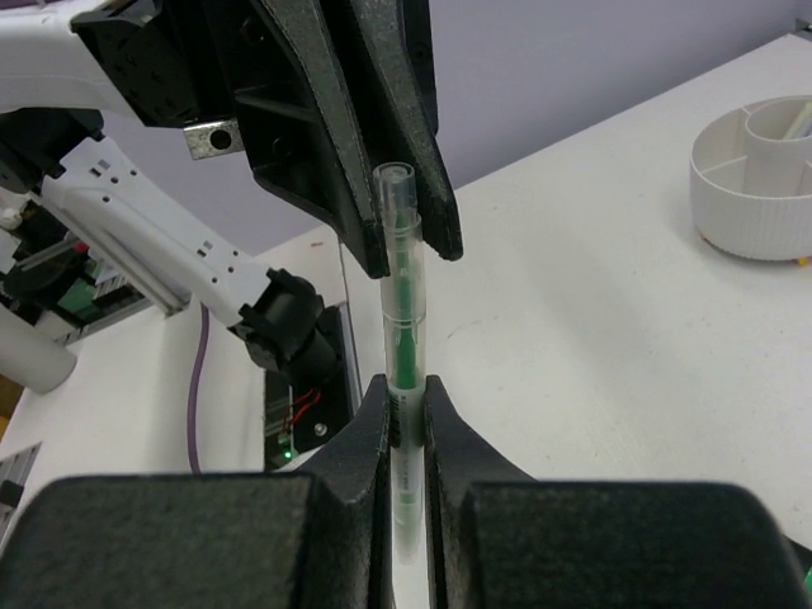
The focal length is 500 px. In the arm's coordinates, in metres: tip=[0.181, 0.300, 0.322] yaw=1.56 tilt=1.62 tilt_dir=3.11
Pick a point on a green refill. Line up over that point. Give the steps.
Green refill: at (404, 317)
Where the gripper would land: (573, 605)
Gap right in the picture ~ 0.013 m, after correcting for the viewing angle (in raw pixels, the point is left of the landing spot)
Gap up in the picture ~ -0.013 m, after correcting for the viewing angle (in raw pixels, the point is above the landing spot)
Picture right, in the arm's axes = (cos(yaw), sin(yaw)) = (cos(1.56), sin(1.56)) = (0.011, 1.000)
Picture up, in the arm's axes = (-sin(yaw), cos(yaw)) = (-1.000, 0.011)
Move = gap right * picture right + gap up * picture up = 0.013 * (0.011, 1.000) + (-0.013) * (-1.000, 0.011) = (0.013, 0.013) m
New position = tip + move = (0.181, 0.300) + (0.013, 0.013) = (0.194, 0.313) m
Length of the move = sqrt(0.013**2 + 0.013**2) = 0.018 m
Lined up to begin with (within 0.02 m)? 0.018 < 0.02, so yes
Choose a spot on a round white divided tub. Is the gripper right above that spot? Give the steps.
Round white divided tub: at (749, 209)
Where the gripper would land: (573, 605)
Gap right in the picture ~ 0.219 m
Gap up in the picture ~ 0.264 m
Picture right, in the arm's axes = (cos(yaw), sin(yaw)) = (cos(1.56), sin(1.56)) = (0.011, 1.000)
Picture up, in the arm's axes = (-sin(yaw), cos(yaw)) = (-1.000, 0.011)
Move = gap right * picture right + gap up * picture up = 0.219 * (0.011, 1.000) + 0.264 * (-1.000, 0.011) = (-0.262, 0.222) m
New position = tip + move = (0.181, 0.300) + (-0.262, 0.222) = (-0.081, 0.522) m
Length of the move = sqrt((-0.262)**2 + 0.222**2) = 0.343 m
Lined up (within 0.02 m)? 0.343 >= 0.02, so no
